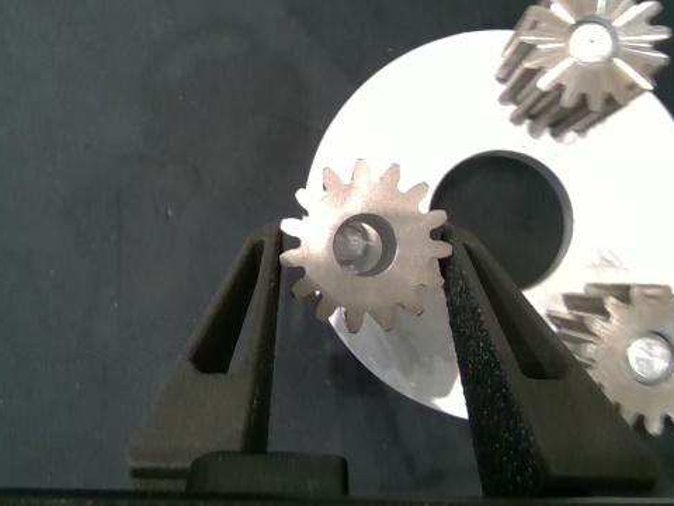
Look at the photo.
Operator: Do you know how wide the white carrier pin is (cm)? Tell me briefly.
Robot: Side to side, the width of the white carrier pin is about 1.3 centimeters.
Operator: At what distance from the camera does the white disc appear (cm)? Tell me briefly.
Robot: In this image, the depth of the white disc is roughly 16.0 centimeters.
